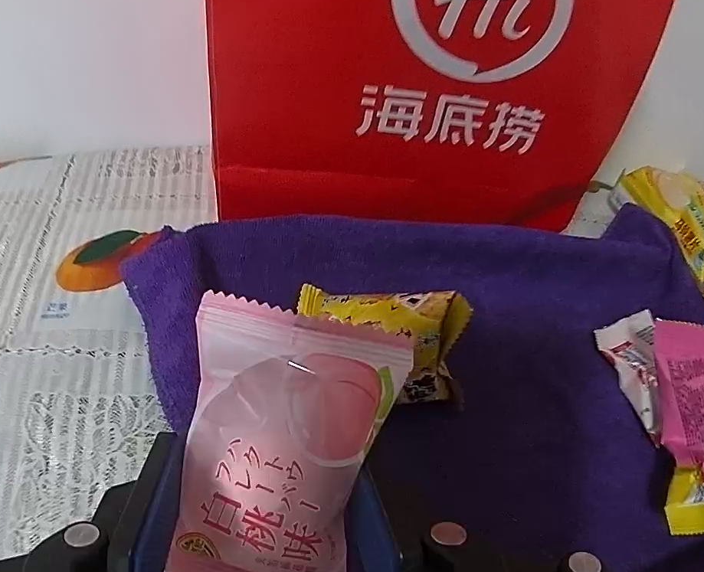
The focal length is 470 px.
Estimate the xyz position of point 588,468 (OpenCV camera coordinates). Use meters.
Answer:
(0.122, 0.085, 0.201)

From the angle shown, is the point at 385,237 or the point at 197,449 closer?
the point at 197,449

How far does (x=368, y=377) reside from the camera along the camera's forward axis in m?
0.107

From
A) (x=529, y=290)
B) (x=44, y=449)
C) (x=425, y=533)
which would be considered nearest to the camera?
(x=425, y=533)

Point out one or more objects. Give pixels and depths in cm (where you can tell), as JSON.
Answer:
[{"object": "red paper bag", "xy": [440, 24], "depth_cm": 17.3}, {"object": "purple towel", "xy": [524, 407], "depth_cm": 21.7}, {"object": "pale pink peach snack packet", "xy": [283, 453], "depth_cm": 9.9}, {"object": "small white packet", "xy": [627, 354], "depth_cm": 24.2}, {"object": "small yellow snack", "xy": [413, 323]}]

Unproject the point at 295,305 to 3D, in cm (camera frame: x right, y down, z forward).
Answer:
(-2.7, 0.9, 22.1)

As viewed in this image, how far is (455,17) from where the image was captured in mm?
171

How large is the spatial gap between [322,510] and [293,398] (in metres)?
0.026

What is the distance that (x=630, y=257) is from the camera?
10.88 inches

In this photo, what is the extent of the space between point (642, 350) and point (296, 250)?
21.3cm

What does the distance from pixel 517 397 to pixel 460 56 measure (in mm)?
160

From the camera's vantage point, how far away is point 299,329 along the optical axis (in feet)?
0.353

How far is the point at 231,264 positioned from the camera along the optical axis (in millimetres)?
209

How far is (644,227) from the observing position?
0.299 meters

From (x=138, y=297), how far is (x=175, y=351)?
0.145 feet

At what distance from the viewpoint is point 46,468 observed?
0.155 meters

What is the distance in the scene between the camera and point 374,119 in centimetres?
20.8

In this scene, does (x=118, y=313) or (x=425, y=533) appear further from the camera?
(x=118, y=313)
